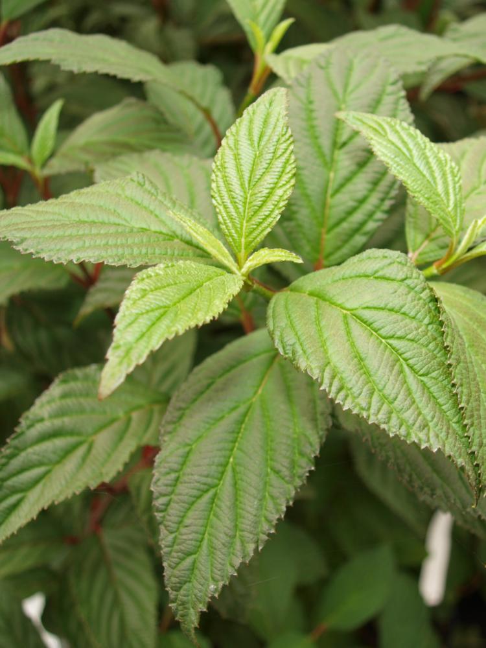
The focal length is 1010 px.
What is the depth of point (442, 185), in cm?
27.8
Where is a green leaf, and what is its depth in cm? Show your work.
Location: (230, 465)
Opposite edges: (178, 615), (271, 346)
Size in pixels = √((271 − 178)² + (615 − 346)²) = 285 px
True size ≈ 7.8 cm
Depth = focal length × true size / size in pixels = 1010 × 7.8 / 285 = 27.6 cm
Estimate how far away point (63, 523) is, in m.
0.371
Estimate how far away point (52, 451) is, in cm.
29.6
